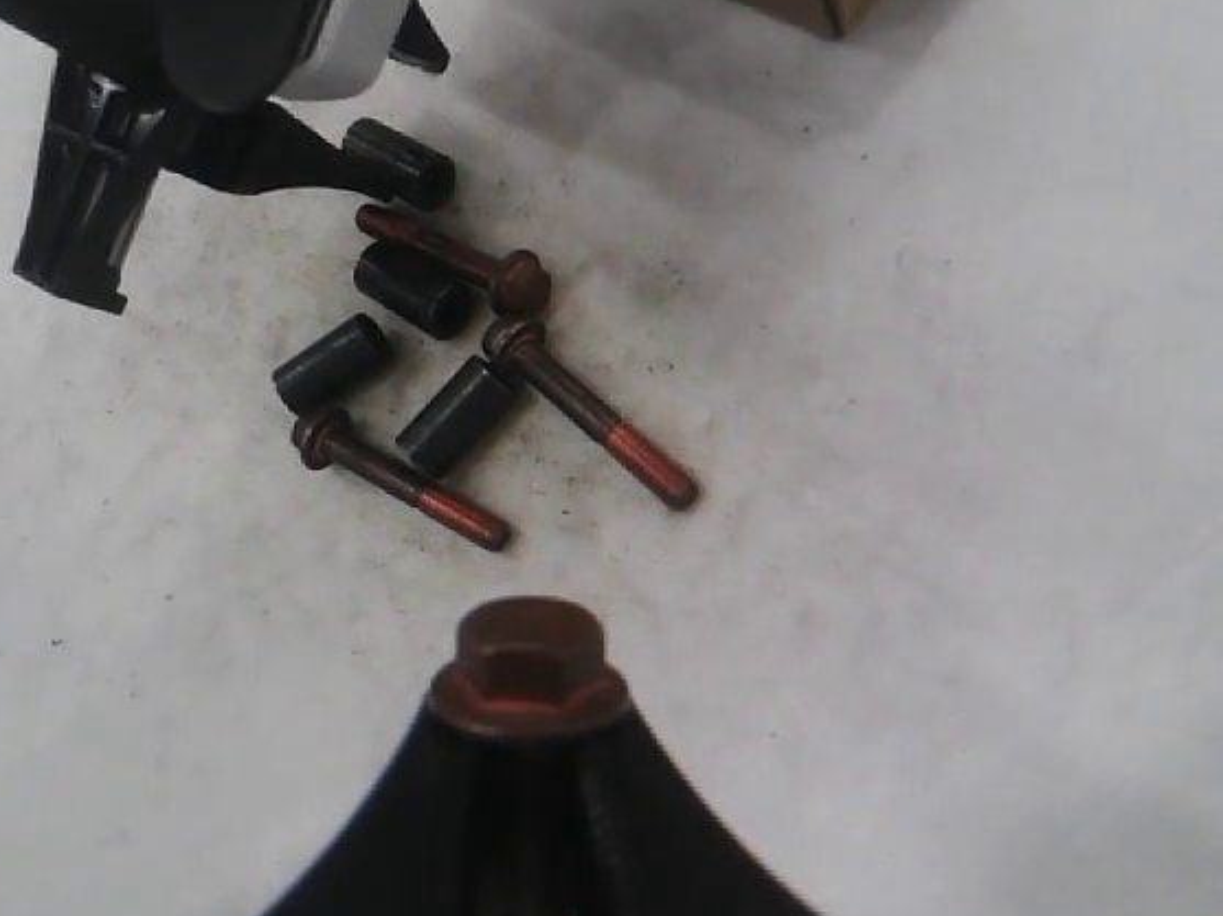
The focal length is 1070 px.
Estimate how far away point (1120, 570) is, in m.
0.24
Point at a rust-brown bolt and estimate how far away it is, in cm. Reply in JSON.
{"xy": [330, 440], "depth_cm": 31.8}
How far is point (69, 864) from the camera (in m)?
0.34
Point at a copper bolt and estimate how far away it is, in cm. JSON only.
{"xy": [514, 341], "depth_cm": 29.7}
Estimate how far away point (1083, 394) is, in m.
0.25
